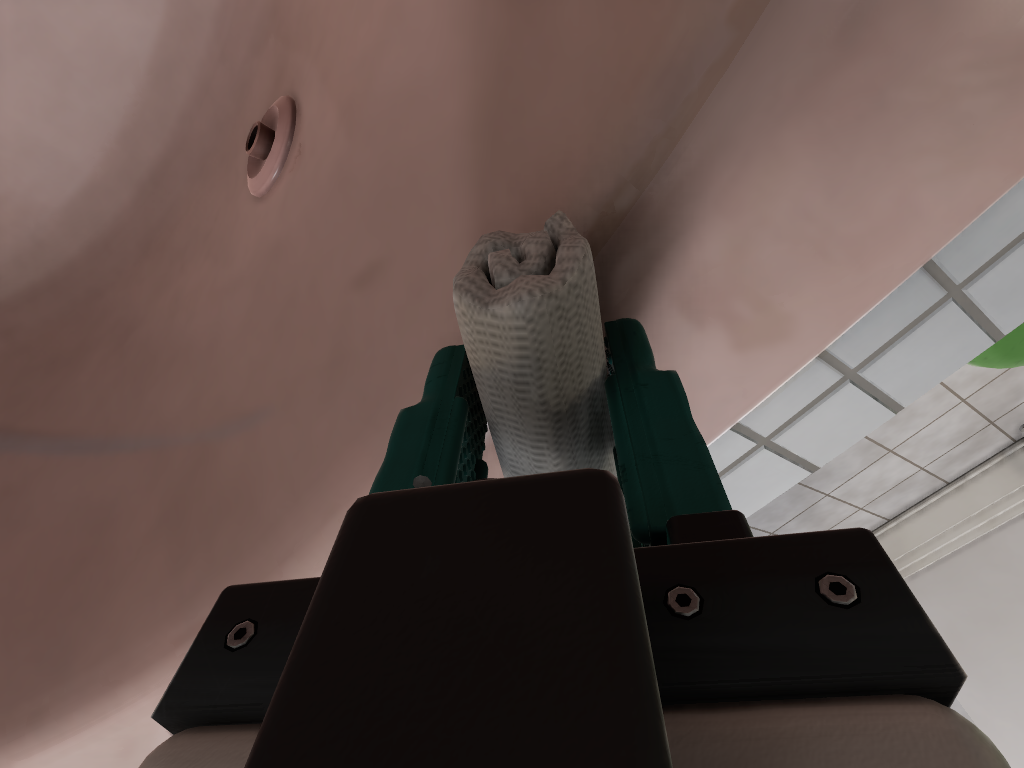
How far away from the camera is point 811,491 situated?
1451 mm

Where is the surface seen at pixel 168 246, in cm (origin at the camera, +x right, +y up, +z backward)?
(-31.3, 12.5, -46.9)

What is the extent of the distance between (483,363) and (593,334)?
27 mm

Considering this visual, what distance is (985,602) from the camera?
144.5 cm

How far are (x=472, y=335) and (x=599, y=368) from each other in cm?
3.5

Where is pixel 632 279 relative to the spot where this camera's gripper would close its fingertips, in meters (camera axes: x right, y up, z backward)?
(0.028, 0.029, -0.002)

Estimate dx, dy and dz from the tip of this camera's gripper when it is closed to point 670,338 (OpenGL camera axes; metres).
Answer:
(0.046, 0.012, -0.021)

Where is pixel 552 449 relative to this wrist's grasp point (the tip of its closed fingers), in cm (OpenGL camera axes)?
(0.0, -1.9, 3.9)

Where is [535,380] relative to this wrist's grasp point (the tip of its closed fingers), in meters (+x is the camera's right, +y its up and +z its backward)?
(-0.004, -0.003, 0.050)

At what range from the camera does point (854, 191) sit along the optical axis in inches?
6.05

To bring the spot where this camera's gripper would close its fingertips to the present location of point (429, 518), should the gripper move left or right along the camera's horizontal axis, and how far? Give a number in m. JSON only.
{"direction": "left", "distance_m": 0.018}

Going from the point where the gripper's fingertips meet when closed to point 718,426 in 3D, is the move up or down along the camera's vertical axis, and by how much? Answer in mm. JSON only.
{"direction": "down", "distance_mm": 22}

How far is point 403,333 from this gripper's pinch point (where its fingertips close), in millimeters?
75

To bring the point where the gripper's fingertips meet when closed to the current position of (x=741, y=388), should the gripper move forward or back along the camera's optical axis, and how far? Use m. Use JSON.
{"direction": "forward", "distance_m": 0.046}

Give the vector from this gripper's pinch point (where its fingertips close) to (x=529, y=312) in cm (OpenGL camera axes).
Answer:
(-0.6, 1.0, 5.8)

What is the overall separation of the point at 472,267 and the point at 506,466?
0.051 m

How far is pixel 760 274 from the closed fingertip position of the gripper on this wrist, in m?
0.079

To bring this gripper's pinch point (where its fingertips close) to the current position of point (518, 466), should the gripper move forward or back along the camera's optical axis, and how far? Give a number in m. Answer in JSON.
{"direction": "back", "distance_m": 0.028}

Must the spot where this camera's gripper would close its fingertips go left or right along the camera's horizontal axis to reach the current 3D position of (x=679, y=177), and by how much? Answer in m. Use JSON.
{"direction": "right", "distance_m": 0.037}

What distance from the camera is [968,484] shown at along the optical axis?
154.5 cm
